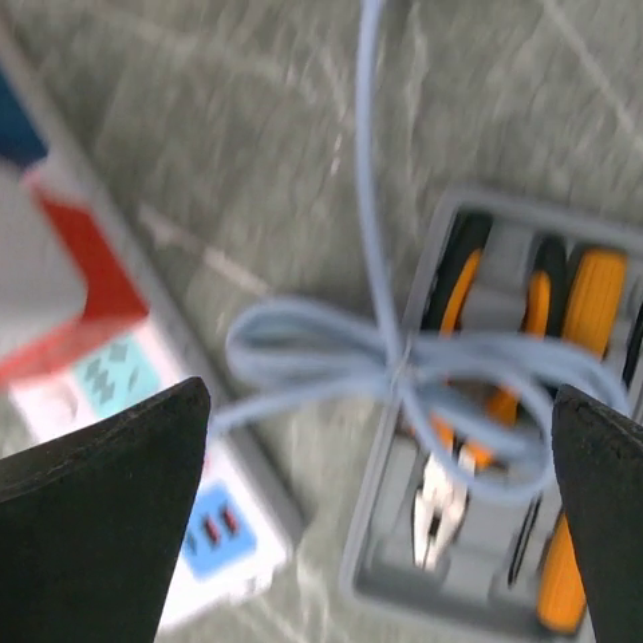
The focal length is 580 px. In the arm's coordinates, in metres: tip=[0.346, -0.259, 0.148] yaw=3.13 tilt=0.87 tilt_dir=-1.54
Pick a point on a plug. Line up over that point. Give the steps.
Plug: at (221, 541)
Where the gripper would land: (401, 361)
Gap right in the picture ≈ -0.081 m
Gap up in the picture ≈ -0.083 m
Picture right, in the arm's axes = (cos(yaw), sin(yaw)) = (cos(3.13), sin(3.13)) = (-1.000, 0.012)
Picture up, in the arm's axes = (-sin(yaw), cos(yaw)) = (-0.012, -1.000)
Move = gap right · picture right + gap up · picture up = -0.081 · (-1.000, 0.012) + (-0.083) · (-0.012, -1.000) = (0.082, 0.082) m
New position = tip + move = (0.346, -0.259) + (0.082, 0.082) = (0.428, -0.177) m
Length of the move = √(0.082² + 0.082²) = 0.116 m
Lined up before the move (within 0.02 m)? 0.116 ≥ 0.02, so no
